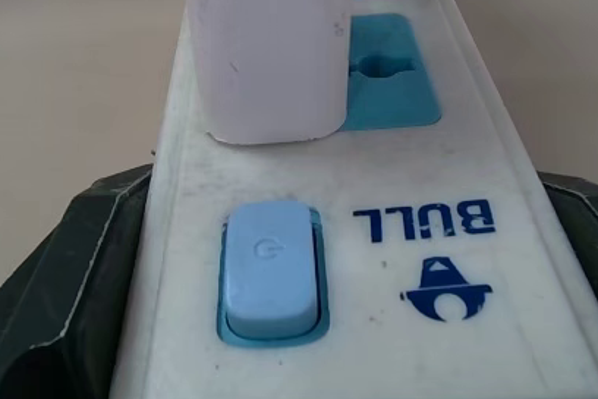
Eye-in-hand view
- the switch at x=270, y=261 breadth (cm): 1.1
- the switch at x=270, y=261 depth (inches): 2.7
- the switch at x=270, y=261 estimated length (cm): 1.7
